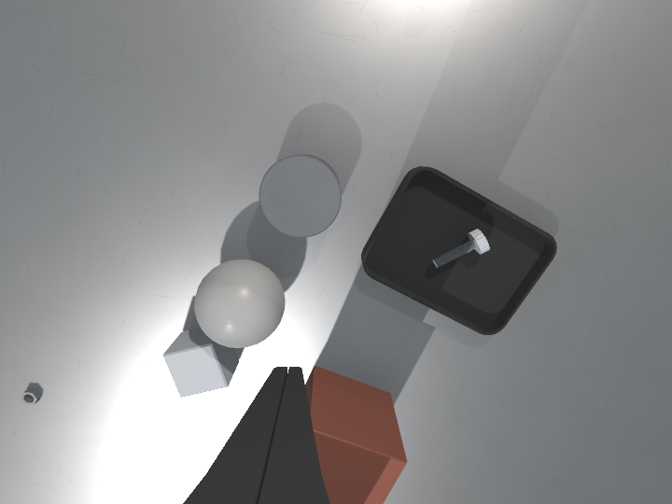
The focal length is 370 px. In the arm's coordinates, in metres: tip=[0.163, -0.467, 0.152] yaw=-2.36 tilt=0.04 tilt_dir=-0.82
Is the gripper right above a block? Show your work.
Block: at (200, 363)
Spot straight below the gripper: (310, 256)
Gap right in the picture ≈ -0.085 m
Gap up in the picture ≈ -0.075 m
Picture right, in the arm's axes = (cos(yaw), sin(yaw)) = (cos(-2.36), sin(-2.36)) = (-0.710, -0.704)
Picture up, in the arm's axes = (-sin(yaw), cos(yaw)) = (0.704, -0.710)
Move = gap right × picture right + gap up × picture up = -0.085 × (-0.710, -0.704) + (-0.075) × (0.704, -0.710) = (0.008, 0.113) m
Goal = tip + move = (0.163, -0.467) + (0.008, 0.113) = (0.171, -0.354) m
Length of the move = √(0.008² + 0.113²) = 0.113 m
Lined up (within 0.02 m)? 0.113 ≥ 0.02, so no
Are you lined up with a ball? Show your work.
Ball: at (239, 303)
Spot straight below the gripper: (310, 256)
Gap right in the picture ≈ -0.044 m
Gap up in the picture ≈ -0.015 m
Picture right, in the arm's axes = (cos(yaw), sin(yaw)) = (cos(-2.36), sin(-2.36)) = (-0.710, -0.704)
Picture up, in the arm's axes = (-sin(yaw), cos(yaw)) = (0.704, -0.710)
Move = gap right × picture right + gap up × picture up = -0.044 × (-0.710, -0.704) + (-0.015) × (0.704, -0.710) = (0.021, 0.042) m
Goal = tip + move = (0.163, -0.467) + (0.021, 0.042) = (0.184, -0.425) m
Length of the move = √(0.021² + 0.042²) = 0.047 m
Lined up (within 0.02 m)? 0.047 ≥ 0.02, so no
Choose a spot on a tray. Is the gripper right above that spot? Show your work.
Tray: at (443, 228)
Spot straight below the gripper: (310, 256)
Gap right in the picture ≈ 0.108 m
Gap up in the picture ≈ 0.025 m
Picture right, in the arm's axes = (cos(yaw), sin(yaw)) = (cos(-2.36), sin(-2.36)) = (-0.710, -0.704)
Picture up, in the arm's axes = (-sin(yaw), cos(yaw)) = (0.704, -0.710)
Move = gap right × picture right + gap up × picture up = 0.108 × (-0.710, -0.704) + 0.025 × (0.704, -0.710) = (-0.059, -0.094) m
Goal = tip + move = (0.163, -0.467) + (-0.059, -0.094) = (0.104, -0.561) m
Length of the move = √((-0.059)² + (-0.094)²) = 0.111 m
Lined up (within 0.02 m)? 0.111 ≥ 0.02, so no
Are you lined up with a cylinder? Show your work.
Cylinder: at (301, 195)
Spot straight below the gripper: (310, 256)
Gap right in the picture ≈ -0.003 m
Gap up in the picture ≈ 0.055 m
Picture right, in the arm's axes = (cos(yaw), sin(yaw)) = (cos(-2.36), sin(-2.36)) = (-0.710, -0.704)
Picture up, in the arm's axes = (-sin(yaw), cos(yaw)) = (0.704, -0.710)
Move = gap right × picture right + gap up × picture up = -0.003 × (-0.710, -0.704) + 0.055 × (0.704, -0.710) = (0.041, -0.037) m
Goal = tip + move = (0.163, -0.467) + (0.041, -0.037) = (0.204, -0.504) m
Length of the move = √(0.041² + (-0.037)²) = 0.055 m
Lined up (within 0.02 m)? 0.055 ≥ 0.02, so no
